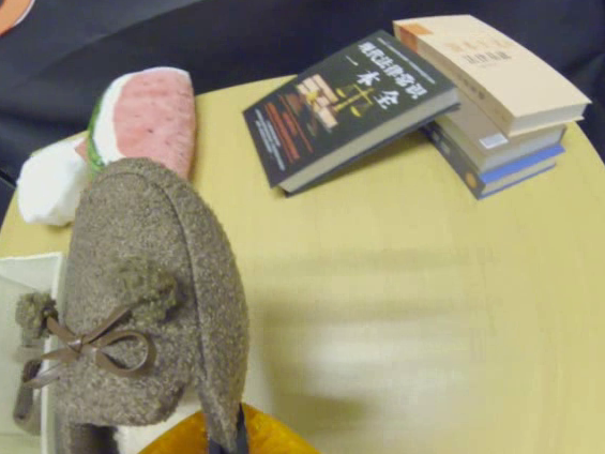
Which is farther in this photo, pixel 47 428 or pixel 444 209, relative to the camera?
pixel 444 209

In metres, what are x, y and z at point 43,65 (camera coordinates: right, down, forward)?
(-0.547, -0.446, 0.527)

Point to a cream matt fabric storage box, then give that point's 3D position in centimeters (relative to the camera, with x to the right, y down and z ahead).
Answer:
(0, 368), at (-38.4, 20.7, 27.9)

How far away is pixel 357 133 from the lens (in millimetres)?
379

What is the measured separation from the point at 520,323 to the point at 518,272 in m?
0.067

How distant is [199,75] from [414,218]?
56.2 centimetres

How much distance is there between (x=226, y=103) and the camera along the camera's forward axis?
0.575 meters

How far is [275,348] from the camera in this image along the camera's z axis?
1.124ft

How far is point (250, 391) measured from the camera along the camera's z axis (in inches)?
12.62

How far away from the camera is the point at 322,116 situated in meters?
0.411

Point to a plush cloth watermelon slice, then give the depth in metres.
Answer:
(149, 117), 0.423 metres

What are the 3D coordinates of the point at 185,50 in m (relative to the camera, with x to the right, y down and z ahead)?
(-0.215, -0.423, 0.592)

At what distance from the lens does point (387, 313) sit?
0.343 meters

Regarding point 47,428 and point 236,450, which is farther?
point 47,428

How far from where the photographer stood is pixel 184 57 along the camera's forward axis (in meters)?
0.606

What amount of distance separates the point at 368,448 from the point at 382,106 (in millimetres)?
412

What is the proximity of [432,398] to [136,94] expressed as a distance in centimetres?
58.1

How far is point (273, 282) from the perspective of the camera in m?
0.387

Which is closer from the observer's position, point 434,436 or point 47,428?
point 47,428
